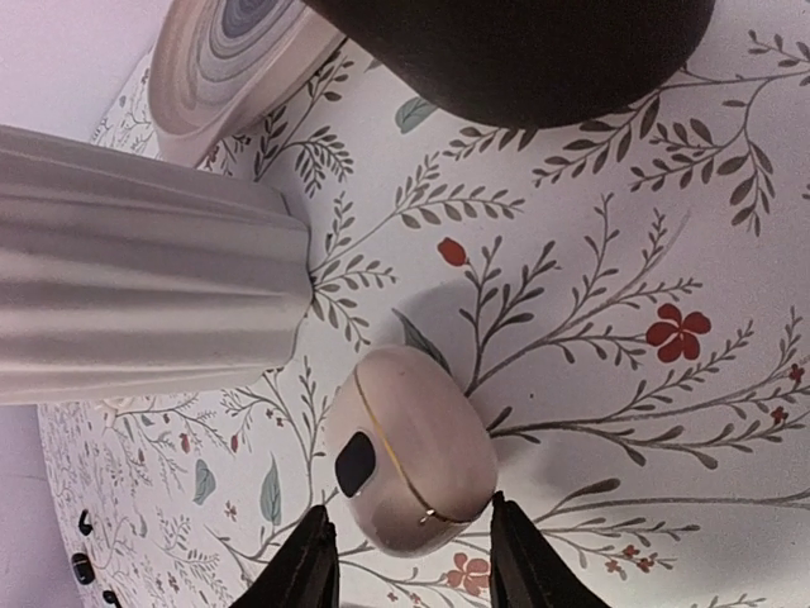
Which one, up or down in the camera frame, makes the tool point straight at the dark cylinder at 529,63?
Up
What's the hand-relative offset to the plate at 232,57? A rough figure will do.
Left: 9 centimetres / up: 12 centimetres / forward: 15 centimetres
Do we move right or left to line up with the dark cylinder at 529,63?
Right
Is the white vase left or right of the gripper, and by how much? A rough figure will do.
Left: 7 centimetres
What is the vertical displacement of the white vase from the gripper axis in the tool frame? A rough figure will do.
Up: 5 centimetres
